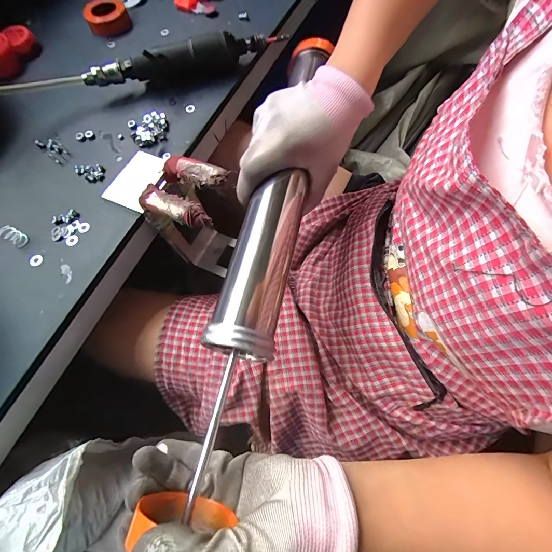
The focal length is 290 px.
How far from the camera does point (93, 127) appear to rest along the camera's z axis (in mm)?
381

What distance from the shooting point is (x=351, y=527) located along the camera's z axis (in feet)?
0.553

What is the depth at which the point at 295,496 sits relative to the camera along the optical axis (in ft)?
0.588

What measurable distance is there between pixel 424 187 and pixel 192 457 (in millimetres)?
261

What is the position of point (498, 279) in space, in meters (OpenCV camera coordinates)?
(0.120, 0.002, 0.157)

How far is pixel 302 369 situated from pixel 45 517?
25.8 cm

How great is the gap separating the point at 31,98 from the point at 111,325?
29.9 cm

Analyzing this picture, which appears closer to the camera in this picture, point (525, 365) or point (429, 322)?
point (525, 365)

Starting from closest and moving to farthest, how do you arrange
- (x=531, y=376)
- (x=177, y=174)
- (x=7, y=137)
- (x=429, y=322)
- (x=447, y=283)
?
(x=531, y=376) < (x=447, y=283) < (x=429, y=322) < (x=177, y=174) < (x=7, y=137)

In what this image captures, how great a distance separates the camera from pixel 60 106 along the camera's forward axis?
15.08 inches

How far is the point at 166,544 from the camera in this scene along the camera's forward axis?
0.143 meters

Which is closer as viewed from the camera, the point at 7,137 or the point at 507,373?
the point at 507,373

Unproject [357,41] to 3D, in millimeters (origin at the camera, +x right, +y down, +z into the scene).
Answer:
(76, -219, 272)

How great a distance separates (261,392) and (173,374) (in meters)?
0.107

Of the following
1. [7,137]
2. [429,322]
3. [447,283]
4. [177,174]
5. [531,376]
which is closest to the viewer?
[531,376]

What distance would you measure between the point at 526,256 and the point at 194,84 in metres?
0.415

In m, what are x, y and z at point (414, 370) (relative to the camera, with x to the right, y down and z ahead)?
(0.131, 0.090, 0.277)

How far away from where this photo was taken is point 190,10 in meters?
0.456

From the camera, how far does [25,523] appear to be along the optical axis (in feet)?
0.792

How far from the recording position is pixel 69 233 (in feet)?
1.049

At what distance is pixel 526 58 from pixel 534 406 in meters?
0.199

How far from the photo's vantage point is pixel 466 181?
157mm
